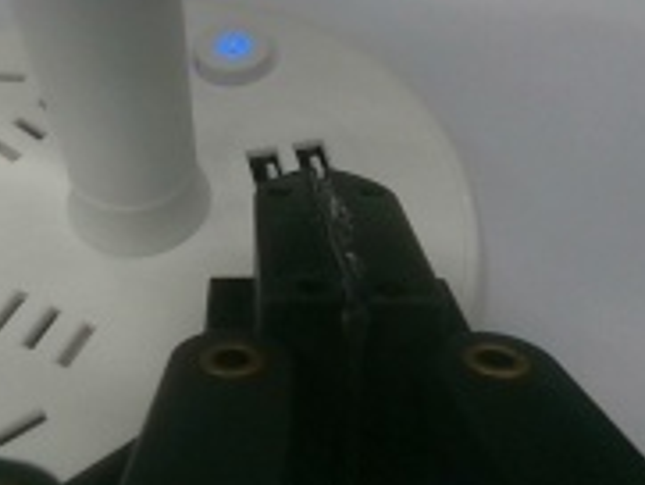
What depth would a depth sensor at the camera report for the surface at (532,394)? Reply in plain English.
By my estimate, the surface at (532,394) is 7.1 cm from the camera.
depth from camera for the lit blue button near (233,48)
Reply in plain English.
Seen from the camera, the lit blue button near (233,48) lies at a depth of 15.2 cm.
Please report the distance between the lens and the surface at (179,158). Reply in plain English.
The camera's distance to the surface at (179,158) comes out to 11.6 cm.
Can you measure the surface at (621,12) to the lit blue button near (233,48)? Reply in plain English.
The surface at (621,12) and the lit blue button near (233,48) sit about 12.3 cm from each other.
